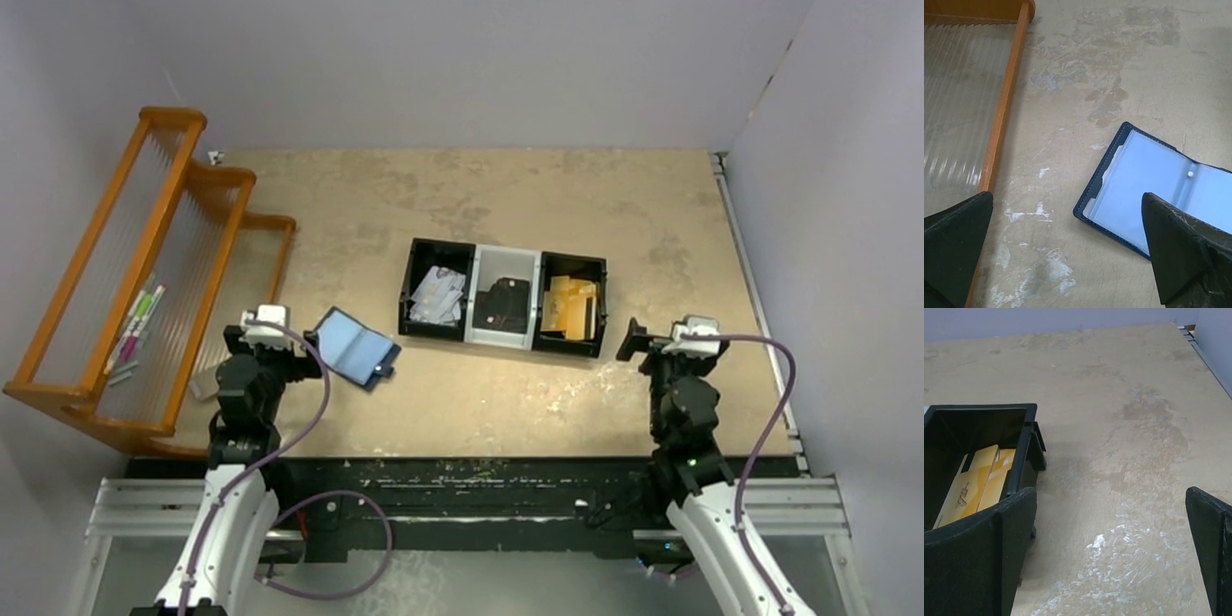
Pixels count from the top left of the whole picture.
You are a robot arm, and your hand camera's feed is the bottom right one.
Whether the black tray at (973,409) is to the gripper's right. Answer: No
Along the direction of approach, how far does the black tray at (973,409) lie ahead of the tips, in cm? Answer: Around 14.2 cm
